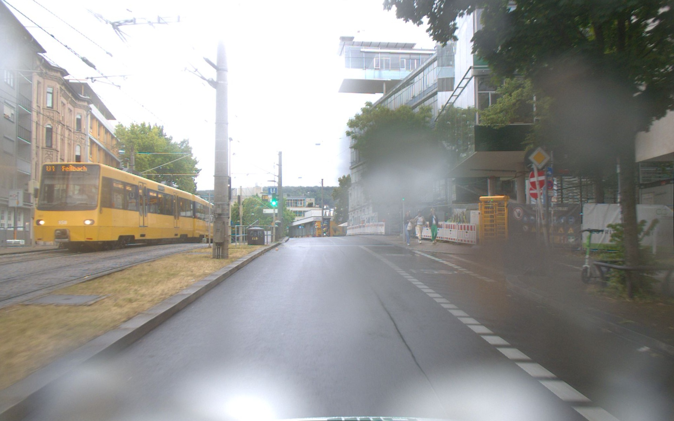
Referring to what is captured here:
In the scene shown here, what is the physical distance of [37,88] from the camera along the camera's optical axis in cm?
5341

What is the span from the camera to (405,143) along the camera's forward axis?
52.1 m

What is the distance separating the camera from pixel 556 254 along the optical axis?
22.8m

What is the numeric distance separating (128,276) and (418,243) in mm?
20923

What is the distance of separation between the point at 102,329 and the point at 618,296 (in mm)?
8550

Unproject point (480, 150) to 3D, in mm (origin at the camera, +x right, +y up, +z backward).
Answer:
(7086, 2780, -29182)

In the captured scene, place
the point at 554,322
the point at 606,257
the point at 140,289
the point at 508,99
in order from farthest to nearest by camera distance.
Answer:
the point at 508,99 > the point at 606,257 > the point at 140,289 > the point at 554,322

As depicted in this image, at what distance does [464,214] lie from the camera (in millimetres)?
29300

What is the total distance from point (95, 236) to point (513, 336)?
63.1 ft

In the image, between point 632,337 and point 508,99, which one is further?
point 508,99

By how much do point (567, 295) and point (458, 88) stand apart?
2412cm

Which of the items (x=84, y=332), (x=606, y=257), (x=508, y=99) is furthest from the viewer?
(x=508, y=99)

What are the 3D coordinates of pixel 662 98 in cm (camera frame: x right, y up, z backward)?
(551, 178, -976)

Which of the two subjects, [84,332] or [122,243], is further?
[122,243]

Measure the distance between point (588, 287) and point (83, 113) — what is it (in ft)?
225

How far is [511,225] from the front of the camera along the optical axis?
25.8m

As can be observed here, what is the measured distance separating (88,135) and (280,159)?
3979 centimetres

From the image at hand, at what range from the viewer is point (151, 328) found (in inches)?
280

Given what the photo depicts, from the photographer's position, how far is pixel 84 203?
22.7 meters

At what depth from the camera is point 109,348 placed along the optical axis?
19.4ft

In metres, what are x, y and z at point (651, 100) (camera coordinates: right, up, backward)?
(5.16, 1.70, -9.47)

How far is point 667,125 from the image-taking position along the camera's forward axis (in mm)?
14237

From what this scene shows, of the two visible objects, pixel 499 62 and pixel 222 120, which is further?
pixel 222 120
